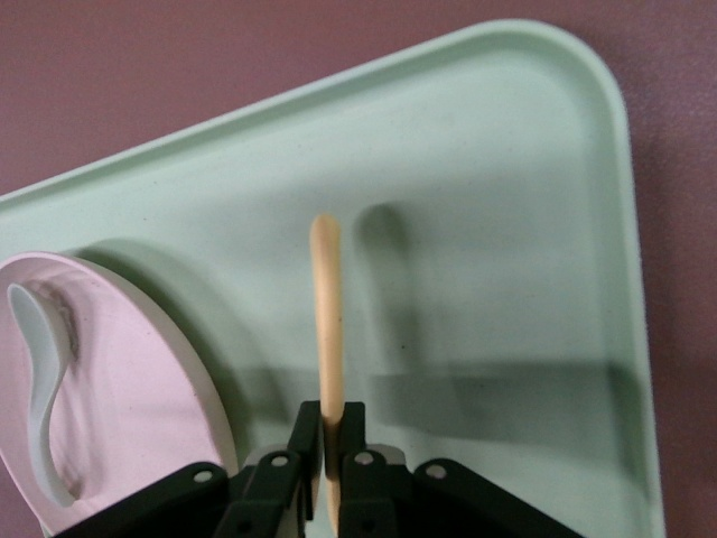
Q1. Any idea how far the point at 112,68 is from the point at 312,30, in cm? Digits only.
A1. 10.8

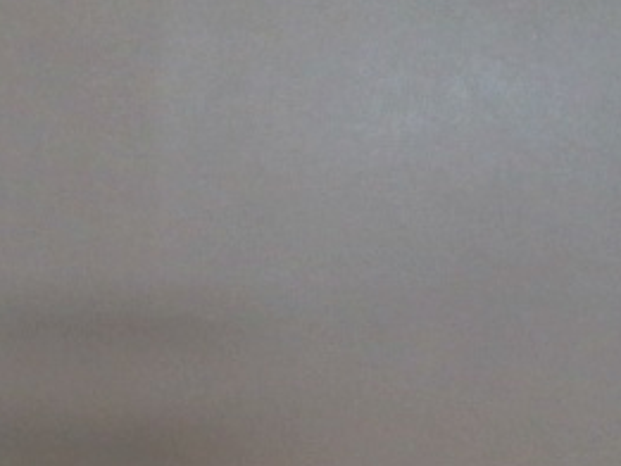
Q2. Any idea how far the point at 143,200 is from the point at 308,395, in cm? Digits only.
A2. 17.5

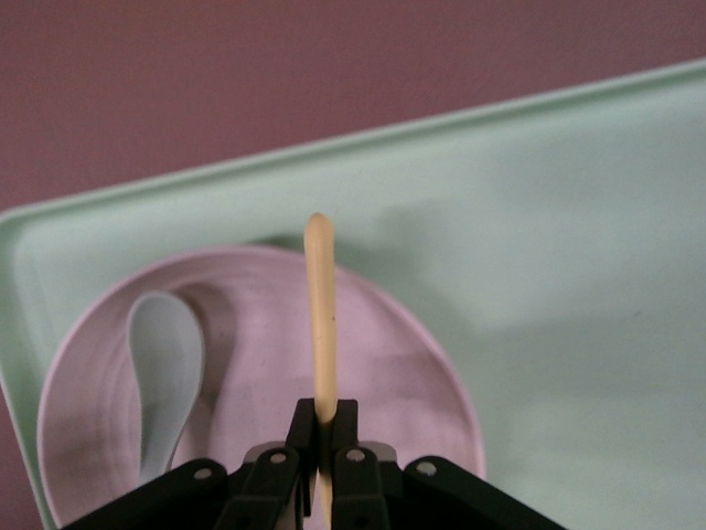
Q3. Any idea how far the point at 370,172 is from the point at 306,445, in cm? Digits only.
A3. 11.5

